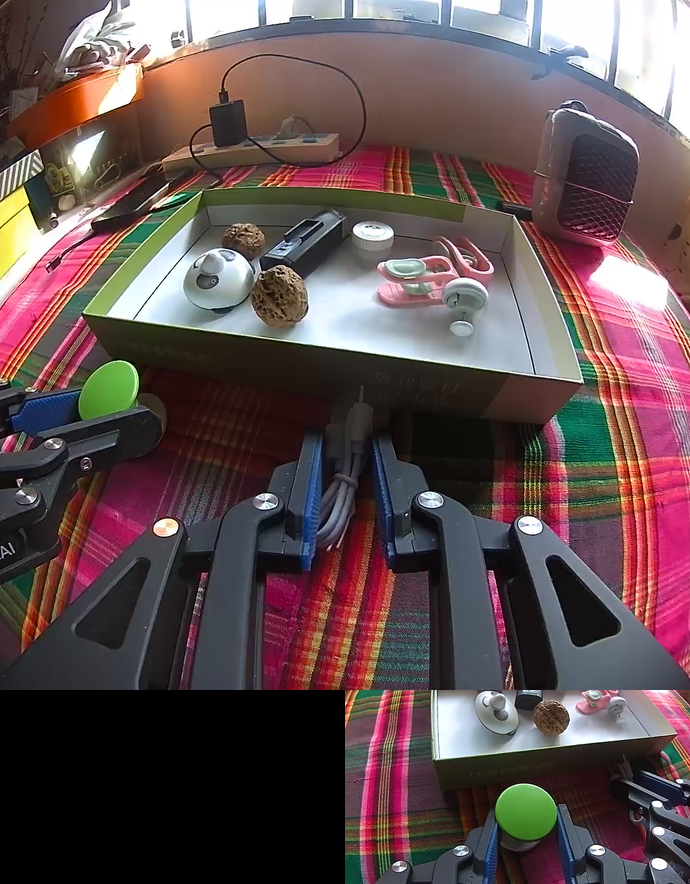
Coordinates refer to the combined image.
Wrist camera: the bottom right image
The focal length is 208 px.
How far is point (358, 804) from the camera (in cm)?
11.0
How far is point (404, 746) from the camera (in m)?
0.147
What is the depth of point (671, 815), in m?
0.103
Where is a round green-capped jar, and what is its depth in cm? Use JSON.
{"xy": [526, 812], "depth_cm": 10.6}
